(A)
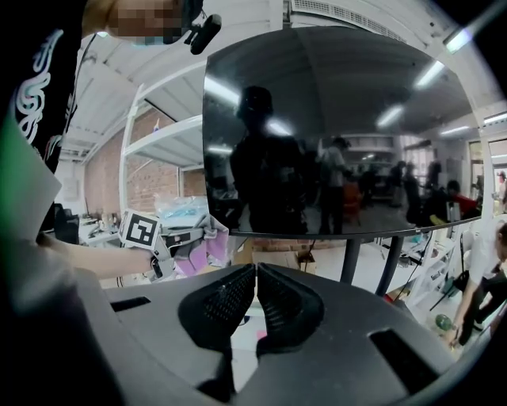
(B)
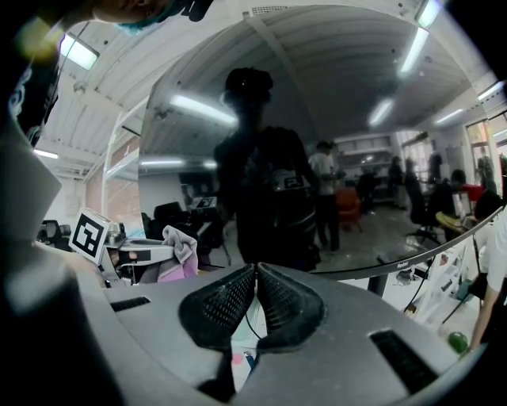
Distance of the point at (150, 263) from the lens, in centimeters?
15.9 centimetres

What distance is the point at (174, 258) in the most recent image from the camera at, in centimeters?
19.7 centimetres

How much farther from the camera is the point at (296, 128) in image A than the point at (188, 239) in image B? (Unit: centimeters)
4.0 centimetres

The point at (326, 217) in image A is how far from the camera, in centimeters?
25.9 centimetres

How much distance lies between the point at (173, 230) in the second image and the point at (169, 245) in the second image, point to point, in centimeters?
3.0 centimetres

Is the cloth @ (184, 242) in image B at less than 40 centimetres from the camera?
Yes

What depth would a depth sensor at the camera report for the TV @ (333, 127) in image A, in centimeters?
21.9 centimetres

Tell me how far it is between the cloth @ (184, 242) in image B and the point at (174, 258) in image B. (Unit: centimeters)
4.1 centimetres

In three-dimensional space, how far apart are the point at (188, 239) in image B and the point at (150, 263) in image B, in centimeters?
8.2 centimetres

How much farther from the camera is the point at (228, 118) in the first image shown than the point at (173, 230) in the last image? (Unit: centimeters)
8.9 centimetres

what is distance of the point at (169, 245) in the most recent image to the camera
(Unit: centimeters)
19.3 centimetres

